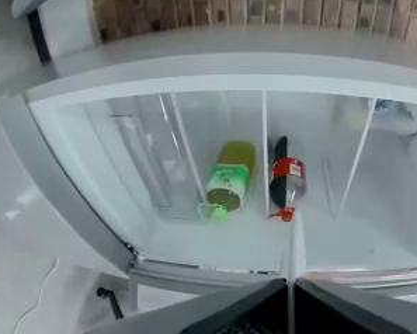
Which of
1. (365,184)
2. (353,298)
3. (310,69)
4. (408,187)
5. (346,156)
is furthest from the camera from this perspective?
(346,156)

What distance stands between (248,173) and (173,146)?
23.1 cm

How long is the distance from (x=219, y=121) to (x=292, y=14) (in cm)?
41.3

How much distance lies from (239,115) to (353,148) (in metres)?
0.43

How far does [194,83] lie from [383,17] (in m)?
0.69

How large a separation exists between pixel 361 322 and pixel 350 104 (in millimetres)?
560

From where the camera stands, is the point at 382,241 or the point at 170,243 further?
the point at 170,243

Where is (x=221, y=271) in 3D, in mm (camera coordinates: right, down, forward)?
(18, 243, 476)

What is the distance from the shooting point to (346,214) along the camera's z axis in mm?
496

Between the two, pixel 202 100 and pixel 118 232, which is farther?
pixel 202 100

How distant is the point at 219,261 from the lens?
19.89 inches

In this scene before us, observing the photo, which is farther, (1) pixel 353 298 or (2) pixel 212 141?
(2) pixel 212 141

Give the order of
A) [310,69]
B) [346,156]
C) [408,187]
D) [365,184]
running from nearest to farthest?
[310,69]
[408,187]
[365,184]
[346,156]

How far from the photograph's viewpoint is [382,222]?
1.433 feet

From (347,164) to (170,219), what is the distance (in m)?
0.61

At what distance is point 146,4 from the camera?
667 mm

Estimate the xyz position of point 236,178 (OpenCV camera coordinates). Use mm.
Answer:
(73, 32, 567)

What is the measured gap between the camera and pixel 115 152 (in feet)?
1.59

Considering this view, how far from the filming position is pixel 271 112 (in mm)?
675

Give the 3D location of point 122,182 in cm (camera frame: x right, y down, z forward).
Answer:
(-19.6, 3.5, 50.7)

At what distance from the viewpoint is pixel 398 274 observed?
1.072 feet

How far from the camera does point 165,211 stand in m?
0.61

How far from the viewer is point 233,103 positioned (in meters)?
0.70
